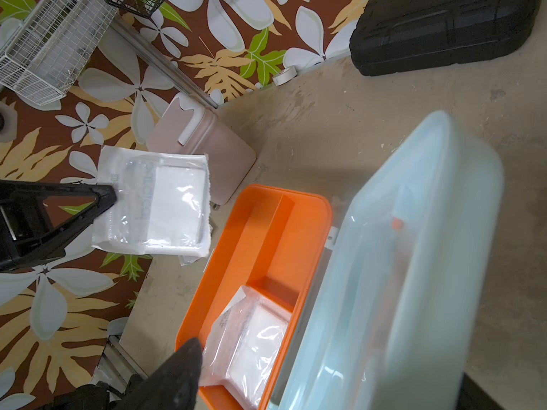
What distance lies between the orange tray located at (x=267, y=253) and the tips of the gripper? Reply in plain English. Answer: Distance from the claw tips to the orange tray is estimated at 19.8 cm.
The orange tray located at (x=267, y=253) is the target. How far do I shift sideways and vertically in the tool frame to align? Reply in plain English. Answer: The in-plane displacement from the gripper axis to the orange tray located at (x=267, y=253) amounts to 4.6 cm to the left and 8.1 cm down.
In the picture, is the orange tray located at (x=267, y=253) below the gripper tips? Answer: No.
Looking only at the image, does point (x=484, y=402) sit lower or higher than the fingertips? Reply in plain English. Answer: Point (x=484, y=402) is lower in the image.
